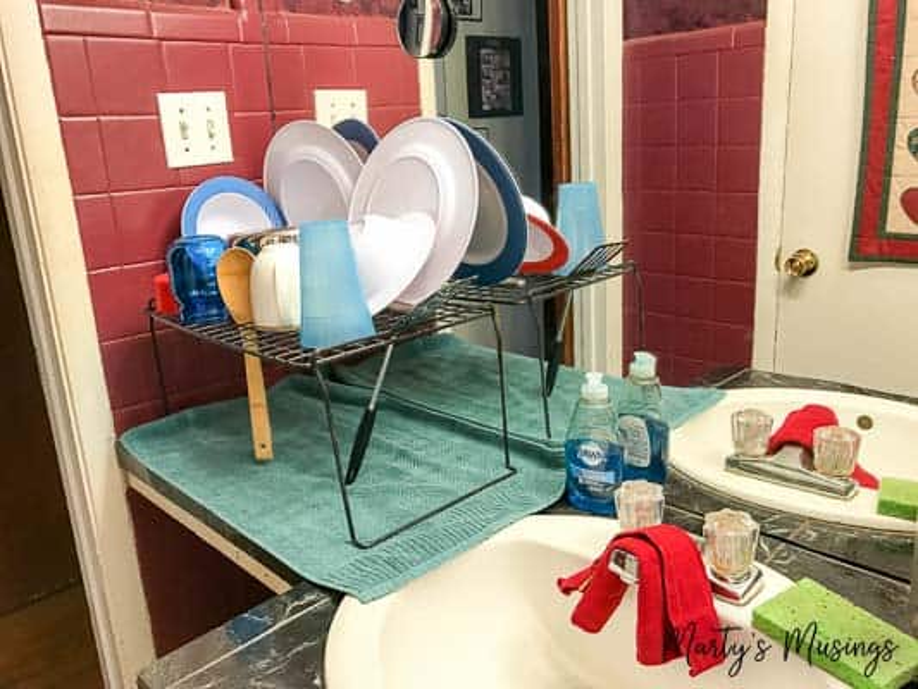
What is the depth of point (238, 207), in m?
1.197
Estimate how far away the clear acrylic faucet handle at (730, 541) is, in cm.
70.9
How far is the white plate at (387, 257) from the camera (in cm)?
93.7
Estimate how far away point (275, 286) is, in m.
0.901
